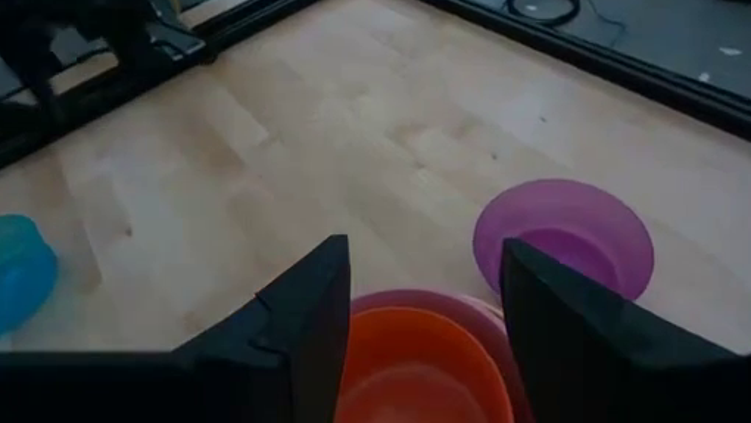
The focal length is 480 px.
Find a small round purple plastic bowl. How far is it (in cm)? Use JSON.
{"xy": [555, 212], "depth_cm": 38.3}
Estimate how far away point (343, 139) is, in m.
0.522
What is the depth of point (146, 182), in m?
0.537
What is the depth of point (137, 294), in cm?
43.1
